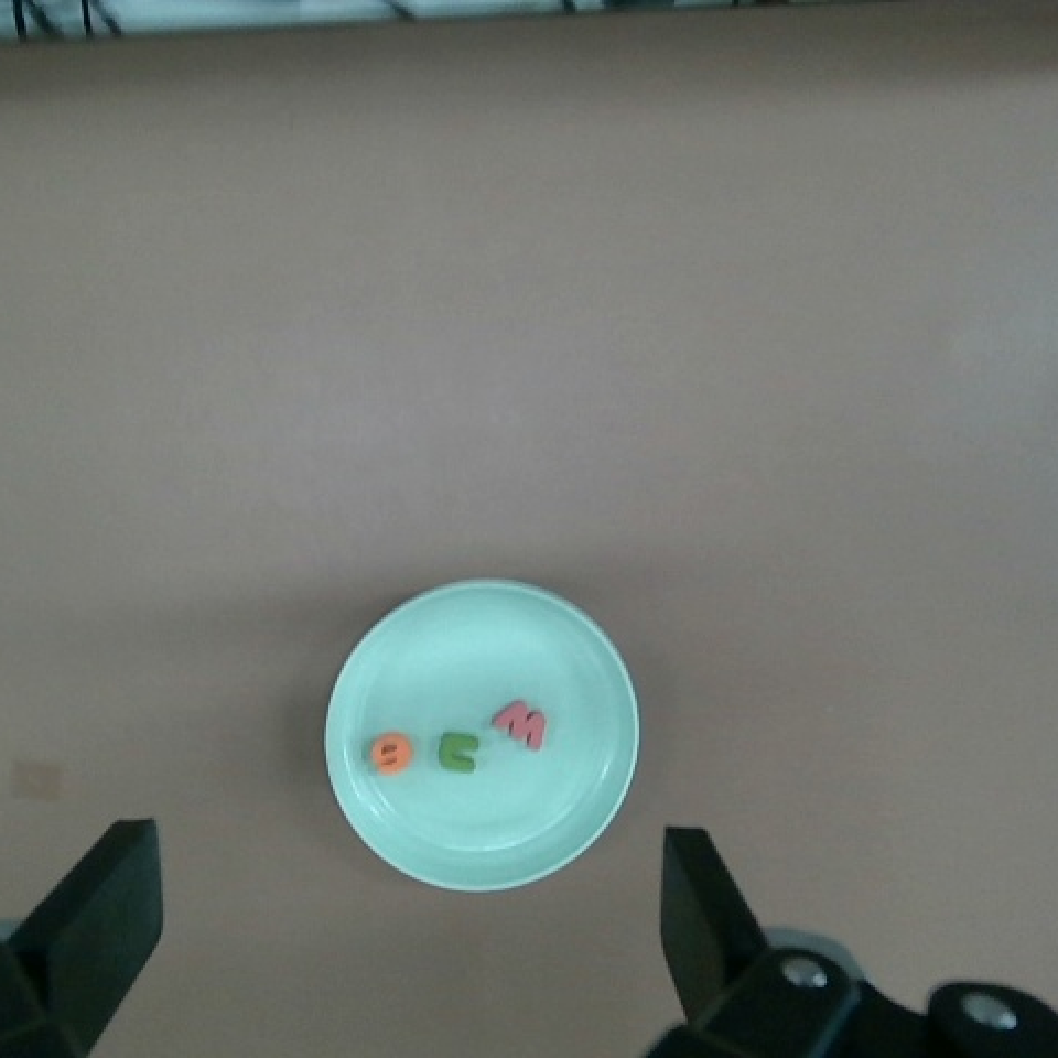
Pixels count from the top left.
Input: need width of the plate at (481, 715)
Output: Looks like 19.8 cm.
